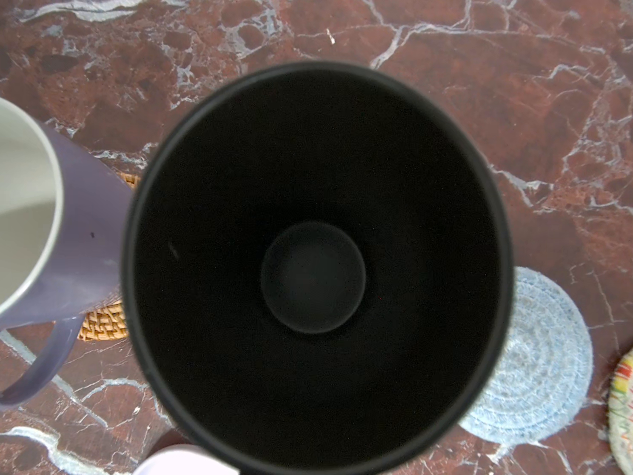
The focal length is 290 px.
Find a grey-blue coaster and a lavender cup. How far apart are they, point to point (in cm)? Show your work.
Grey-blue coaster: at (529, 401), depth ≈ 18.3 cm
Lavender cup: at (16, 206), depth ≈ 17.0 cm
Difference in the image plane ≈ 33.4 cm
Depth difference = 18.3 − 17.0 = 1.3 cm
Distance = √(difference in the image plane² + depth difference²) = √(33.4² + 1.3²) = 33.4 cm
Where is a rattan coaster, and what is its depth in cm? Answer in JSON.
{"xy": [104, 323], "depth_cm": 19.1}
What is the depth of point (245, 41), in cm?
21.4
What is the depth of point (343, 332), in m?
0.14
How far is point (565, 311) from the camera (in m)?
0.19
